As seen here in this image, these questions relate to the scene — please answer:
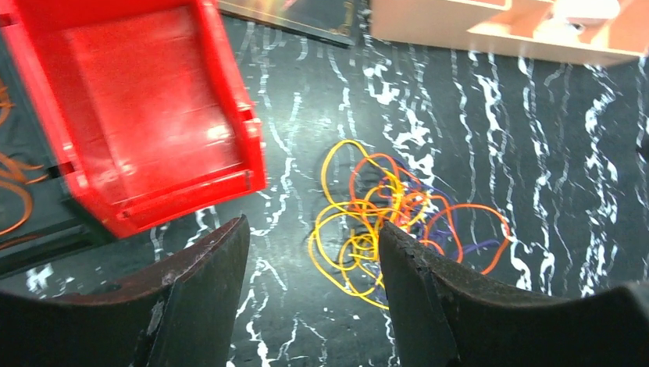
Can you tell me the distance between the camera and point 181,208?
0.845ft

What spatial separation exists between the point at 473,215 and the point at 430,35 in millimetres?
199

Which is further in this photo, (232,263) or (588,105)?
(588,105)

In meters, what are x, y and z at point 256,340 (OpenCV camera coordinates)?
(-0.064, 0.149, 0.316)

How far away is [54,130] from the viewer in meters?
0.195

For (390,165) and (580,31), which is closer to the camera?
(390,165)

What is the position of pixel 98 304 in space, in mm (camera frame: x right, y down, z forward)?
(-33, 17, 47)

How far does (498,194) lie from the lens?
39.1 centimetres

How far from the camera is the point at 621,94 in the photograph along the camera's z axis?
1.448ft

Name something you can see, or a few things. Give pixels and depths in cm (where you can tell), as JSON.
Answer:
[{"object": "cables", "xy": [397, 199]}, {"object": "red bin", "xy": [140, 103], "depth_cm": 27.7}]

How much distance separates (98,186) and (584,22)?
0.472m

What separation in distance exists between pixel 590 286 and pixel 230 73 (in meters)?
0.505

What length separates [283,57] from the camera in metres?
0.314

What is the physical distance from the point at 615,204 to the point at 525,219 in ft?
0.485

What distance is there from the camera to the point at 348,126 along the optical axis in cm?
33.5

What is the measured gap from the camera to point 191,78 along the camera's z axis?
0.289 metres

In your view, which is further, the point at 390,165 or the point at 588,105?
the point at 588,105

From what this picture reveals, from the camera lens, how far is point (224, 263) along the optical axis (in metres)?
0.110
